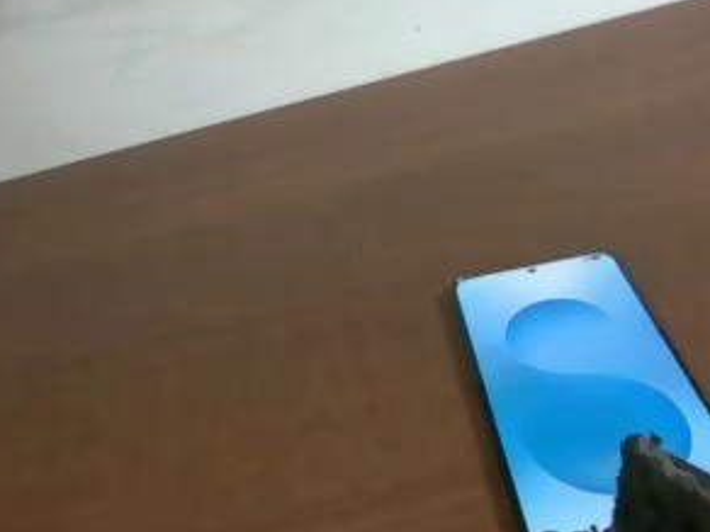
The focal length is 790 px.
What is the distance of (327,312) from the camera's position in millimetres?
401

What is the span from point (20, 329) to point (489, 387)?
26.7 centimetres

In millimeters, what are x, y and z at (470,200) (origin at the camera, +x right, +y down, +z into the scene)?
(64, -38, 460)

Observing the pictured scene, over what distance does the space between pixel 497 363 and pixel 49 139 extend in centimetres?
42.3

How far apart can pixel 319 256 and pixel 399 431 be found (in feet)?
0.45

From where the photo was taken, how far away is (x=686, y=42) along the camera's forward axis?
1.877 feet

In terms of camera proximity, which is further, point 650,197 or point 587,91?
point 587,91

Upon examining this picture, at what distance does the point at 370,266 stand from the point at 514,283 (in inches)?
3.14

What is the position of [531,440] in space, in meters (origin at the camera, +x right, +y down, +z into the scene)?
(0.064, 0.064, 0.308)

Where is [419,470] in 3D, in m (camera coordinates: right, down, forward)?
(0.023, 0.078, 0.313)

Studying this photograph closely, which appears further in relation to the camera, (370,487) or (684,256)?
(684,256)

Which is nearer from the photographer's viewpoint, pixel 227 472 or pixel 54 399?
pixel 227 472

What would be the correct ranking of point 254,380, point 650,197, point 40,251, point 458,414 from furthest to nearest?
point 40,251 → point 650,197 → point 254,380 → point 458,414

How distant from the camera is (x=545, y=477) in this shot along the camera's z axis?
29.4 centimetres

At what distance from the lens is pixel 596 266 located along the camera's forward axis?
0.38m

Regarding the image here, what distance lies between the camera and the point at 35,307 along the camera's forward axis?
454mm

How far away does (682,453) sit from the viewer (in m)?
0.29

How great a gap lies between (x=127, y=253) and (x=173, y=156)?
0.426 feet

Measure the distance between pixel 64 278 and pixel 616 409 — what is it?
0.32 meters

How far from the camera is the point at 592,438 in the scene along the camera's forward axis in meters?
0.30

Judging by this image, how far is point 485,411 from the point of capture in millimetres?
331

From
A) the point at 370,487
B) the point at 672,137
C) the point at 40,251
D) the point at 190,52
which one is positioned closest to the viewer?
the point at 370,487

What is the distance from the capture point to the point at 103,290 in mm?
455
